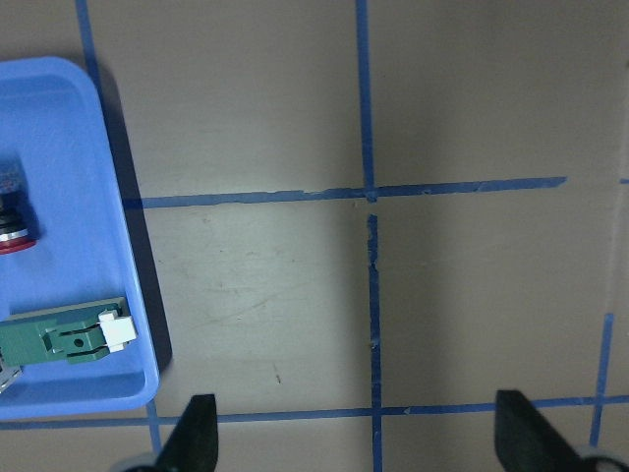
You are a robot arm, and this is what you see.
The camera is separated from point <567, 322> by 0.459 m.
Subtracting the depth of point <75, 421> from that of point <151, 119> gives -0.092 m.
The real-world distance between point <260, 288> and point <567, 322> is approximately 0.311 m.
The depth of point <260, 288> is 0.449 m.
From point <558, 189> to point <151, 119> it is 0.375 m.
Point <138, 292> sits 0.423 m from the camera.
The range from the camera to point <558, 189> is 0.420 m.
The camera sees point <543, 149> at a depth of 0.410 m.
